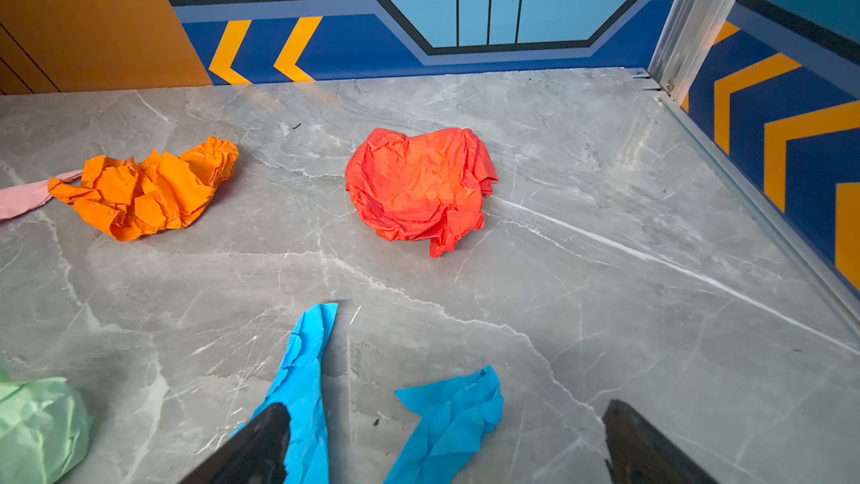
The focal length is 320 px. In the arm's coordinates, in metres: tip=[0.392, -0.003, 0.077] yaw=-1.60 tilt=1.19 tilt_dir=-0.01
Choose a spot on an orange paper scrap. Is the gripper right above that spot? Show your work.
Orange paper scrap: pixel (131, 199)
Spot straight below the gripper: (447, 453)
Offset right in the picture ≈ -0.236 m
Offset up in the picture ≈ 0.154 m
Picture right, in the arm's axes = (cos(yaw), sin(yaw)) = (cos(-1.60), sin(-1.60)) = (-0.029, -1.000)
Picture up, in the arm's axes = (-sin(yaw), cos(yaw)) = (1.000, -0.029)
Move = offset right × picture right + offset up × picture up = -0.236 × (-0.029, -1.000) + 0.154 × (1.000, -0.029) = (0.161, 0.232) m
New position = tip + move = (0.392, -0.003) + (0.161, 0.232) = (0.553, 0.229) m
Distance to move = √(0.161² + 0.232²) = 0.282 m
Lined up (within 0.02 m)? 0.282 ≥ 0.02, so no
